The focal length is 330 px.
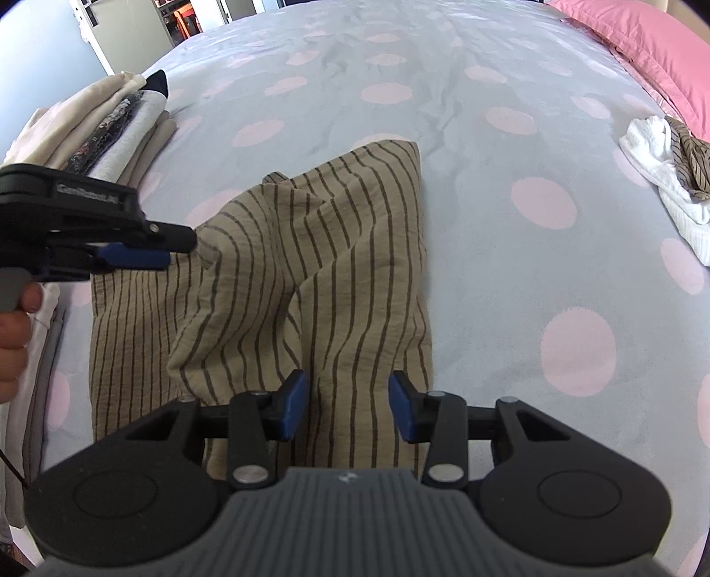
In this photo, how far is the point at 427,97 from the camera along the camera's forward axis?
372 mm

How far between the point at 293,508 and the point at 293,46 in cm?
78.7

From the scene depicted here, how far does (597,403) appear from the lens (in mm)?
177

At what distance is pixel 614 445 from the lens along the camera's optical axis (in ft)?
0.52

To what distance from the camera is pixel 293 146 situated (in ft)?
1.15

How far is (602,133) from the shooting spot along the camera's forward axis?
308 millimetres

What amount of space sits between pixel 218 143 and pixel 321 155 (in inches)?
6.47

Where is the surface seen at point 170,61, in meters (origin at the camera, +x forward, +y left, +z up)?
(0.776, 0.613, 0.804)

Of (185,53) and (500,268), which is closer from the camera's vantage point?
(500,268)

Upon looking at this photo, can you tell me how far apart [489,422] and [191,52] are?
121.6cm

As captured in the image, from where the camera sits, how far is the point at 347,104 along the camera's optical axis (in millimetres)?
382

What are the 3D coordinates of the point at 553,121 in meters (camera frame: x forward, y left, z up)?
(0.325, -0.262, 0.231)

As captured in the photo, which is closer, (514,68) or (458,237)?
(458,237)

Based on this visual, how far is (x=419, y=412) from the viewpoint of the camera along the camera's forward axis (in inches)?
3.56

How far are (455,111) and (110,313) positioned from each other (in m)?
0.45

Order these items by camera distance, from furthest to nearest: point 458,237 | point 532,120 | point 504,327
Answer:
point 532,120, point 458,237, point 504,327

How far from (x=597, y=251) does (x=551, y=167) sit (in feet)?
0.37

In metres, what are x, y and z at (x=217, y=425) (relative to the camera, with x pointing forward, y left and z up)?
(0.082, 0.037, -0.035)

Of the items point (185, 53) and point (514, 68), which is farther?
point (185, 53)

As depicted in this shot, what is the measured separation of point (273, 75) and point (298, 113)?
187mm

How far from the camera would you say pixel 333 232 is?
0.775 feet

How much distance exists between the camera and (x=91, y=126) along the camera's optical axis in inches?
11.36

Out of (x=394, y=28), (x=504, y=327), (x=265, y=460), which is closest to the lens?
(x=265, y=460)
